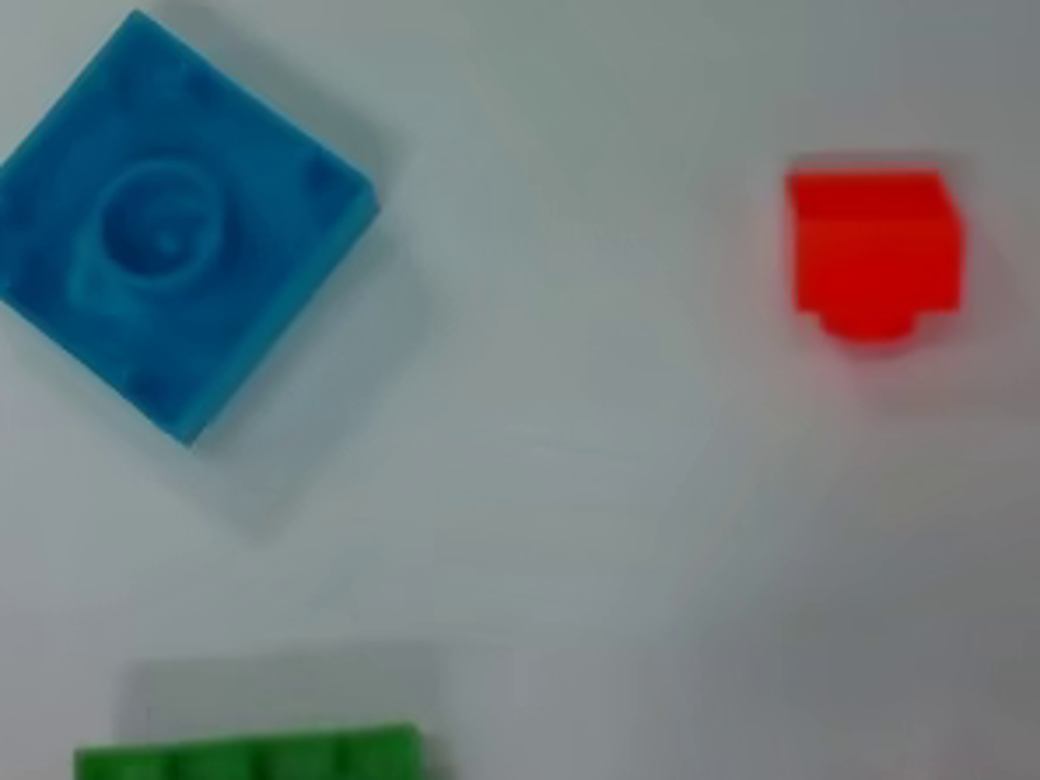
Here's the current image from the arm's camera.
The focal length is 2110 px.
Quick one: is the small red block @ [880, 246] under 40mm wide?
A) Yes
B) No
A
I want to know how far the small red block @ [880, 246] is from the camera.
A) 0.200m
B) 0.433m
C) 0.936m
A
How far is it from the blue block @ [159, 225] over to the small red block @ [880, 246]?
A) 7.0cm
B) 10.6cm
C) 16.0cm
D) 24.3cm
A
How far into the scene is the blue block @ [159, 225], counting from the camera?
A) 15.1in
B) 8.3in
B
